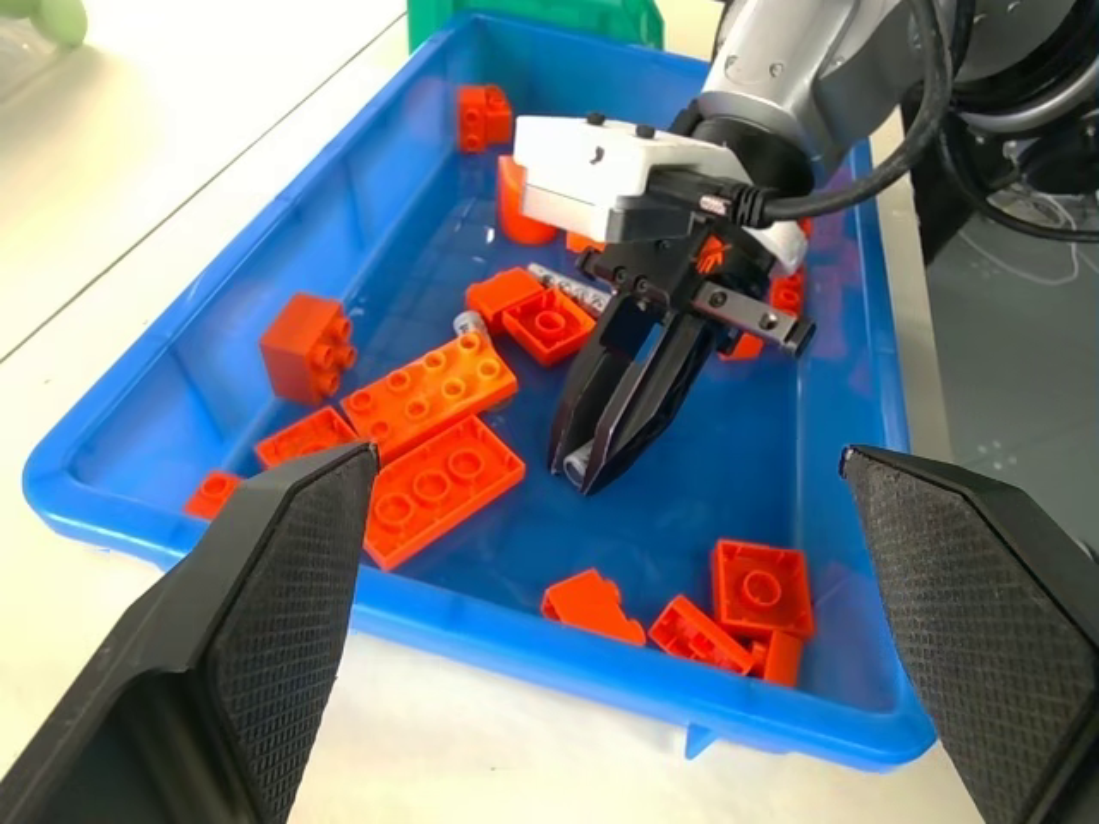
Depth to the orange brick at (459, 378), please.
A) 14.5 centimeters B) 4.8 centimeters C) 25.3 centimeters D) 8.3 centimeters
C)
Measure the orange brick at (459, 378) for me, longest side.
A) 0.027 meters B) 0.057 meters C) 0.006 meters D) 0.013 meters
B)
